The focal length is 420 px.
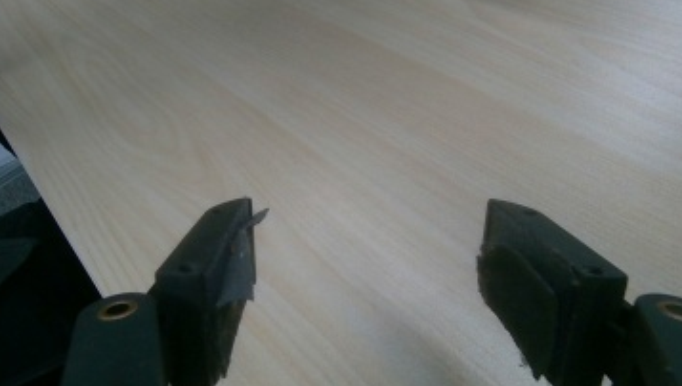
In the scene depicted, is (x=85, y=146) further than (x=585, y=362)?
Yes

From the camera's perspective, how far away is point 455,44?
0.235m

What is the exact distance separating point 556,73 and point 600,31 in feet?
0.143

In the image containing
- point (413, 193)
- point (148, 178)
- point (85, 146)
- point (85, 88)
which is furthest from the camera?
point (85, 88)

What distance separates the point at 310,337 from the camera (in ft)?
0.480

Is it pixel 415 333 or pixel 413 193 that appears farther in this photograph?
pixel 413 193

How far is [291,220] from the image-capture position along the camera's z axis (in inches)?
6.97

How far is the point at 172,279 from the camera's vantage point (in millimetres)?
67

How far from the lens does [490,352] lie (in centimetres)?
13.7

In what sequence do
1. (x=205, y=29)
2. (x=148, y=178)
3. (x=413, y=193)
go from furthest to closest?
1. (x=205, y=29)
2. (x=148, y=178)
3. (x=413, y=193)

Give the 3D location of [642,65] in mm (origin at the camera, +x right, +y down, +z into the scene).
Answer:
(148, -62, 207)

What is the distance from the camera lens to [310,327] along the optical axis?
14.9cm

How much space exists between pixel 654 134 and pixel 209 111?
0.213 metres

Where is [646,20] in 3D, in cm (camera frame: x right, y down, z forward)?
(16.4, -9.3, 22.8)

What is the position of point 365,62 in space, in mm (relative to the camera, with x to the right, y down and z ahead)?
(14, -74, 236)

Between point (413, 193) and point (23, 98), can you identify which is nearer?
point (413, 193)

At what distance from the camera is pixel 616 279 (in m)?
0.068

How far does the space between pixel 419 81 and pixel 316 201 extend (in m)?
0.090

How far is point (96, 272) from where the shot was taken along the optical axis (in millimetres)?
172

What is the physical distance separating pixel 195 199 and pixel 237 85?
0.266 feet

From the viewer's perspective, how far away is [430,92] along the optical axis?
21.4 centimetres

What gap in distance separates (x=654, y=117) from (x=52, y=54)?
0.359m
